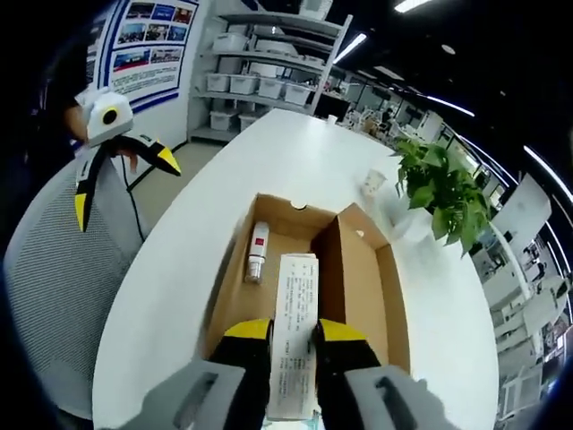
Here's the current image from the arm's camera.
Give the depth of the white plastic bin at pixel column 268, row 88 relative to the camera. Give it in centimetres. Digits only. 165.5
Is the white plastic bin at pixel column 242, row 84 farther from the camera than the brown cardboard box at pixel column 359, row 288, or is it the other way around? white plastic bin
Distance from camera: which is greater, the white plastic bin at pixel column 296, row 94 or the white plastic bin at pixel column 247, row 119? white plastic bin at pixel column 247, row 119
